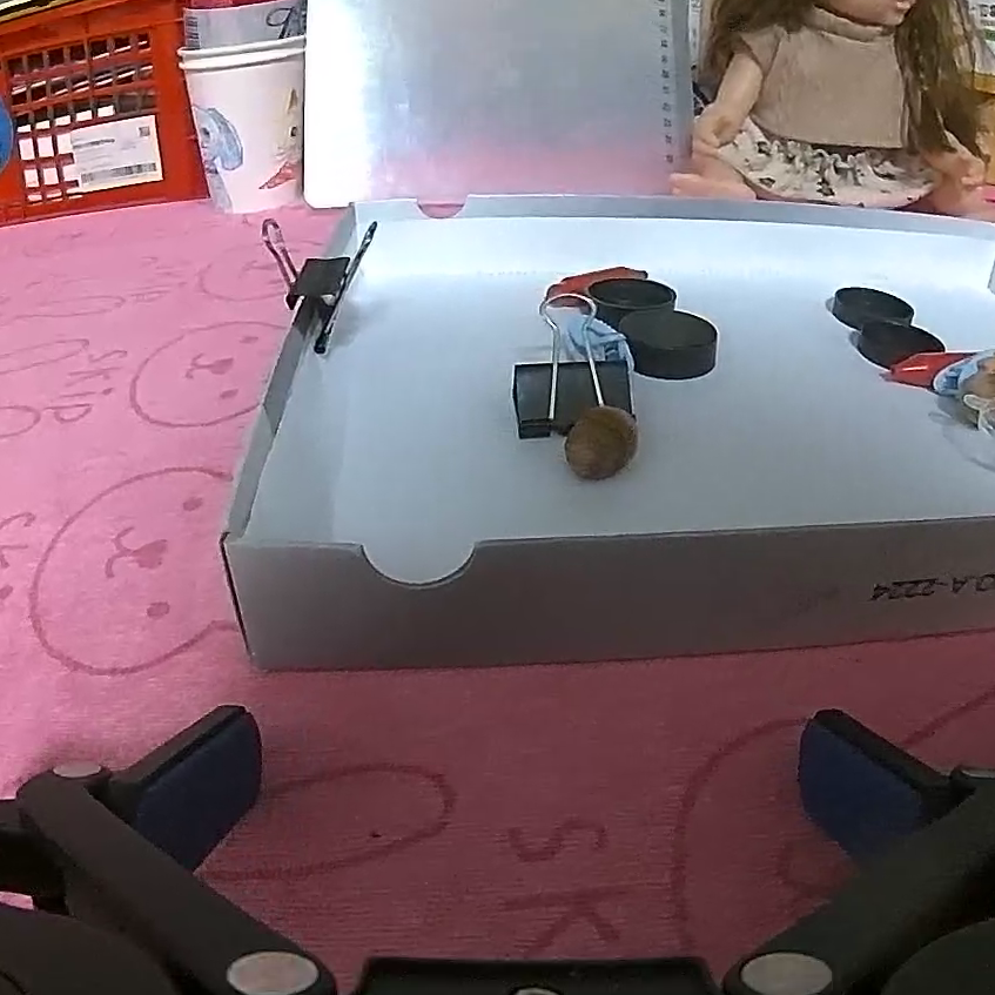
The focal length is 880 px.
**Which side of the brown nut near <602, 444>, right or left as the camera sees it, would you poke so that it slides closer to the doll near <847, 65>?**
Left.

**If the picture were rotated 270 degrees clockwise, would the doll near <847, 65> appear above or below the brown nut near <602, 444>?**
Above.

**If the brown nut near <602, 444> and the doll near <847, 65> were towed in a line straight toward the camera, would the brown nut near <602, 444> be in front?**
Yes.

